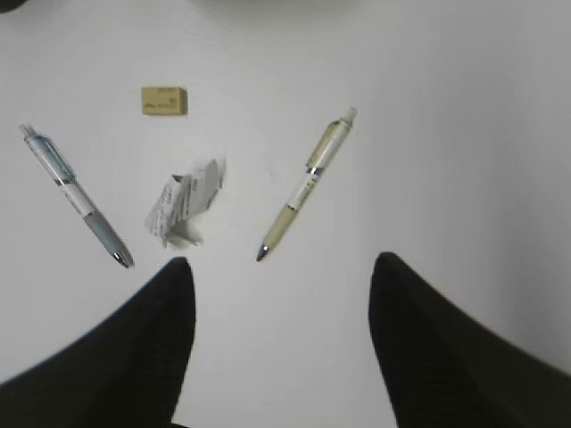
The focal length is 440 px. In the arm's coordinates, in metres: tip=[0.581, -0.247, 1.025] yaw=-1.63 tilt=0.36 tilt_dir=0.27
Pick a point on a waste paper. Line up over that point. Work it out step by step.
Waste paper: at (182, 209)
Going straight down, the gripper lands at: (312, 202)
Offset right in the image ~ -0.102 m
Offset up in the image ~ -0.003 m
Image right, in the arm's axes = (cos(yaw), sin(yaw)) = (cos(-1.63), sin(-1.63)) = (-0.059, -0.998)
Image up, in the arm's axes = (-sin(yaw), cos(yaw)) = (0.998, -0.059)
Move = offset right * image right + offset up * image up = -0.102 * (-0.059, -0.998) + (-0.003) * (0.998, -0.059) = (0.003, 0.102) m
Goal = tip + move = (0.581, -0.247) + (0.003, 0.102) = (0.584, -0.145) m
Length of the move = sqrt(0.003**2 + 0.102**2) = 0.102 m
Lined up before the move (within 0.02 m)? 0.102 >= 0.02, so no
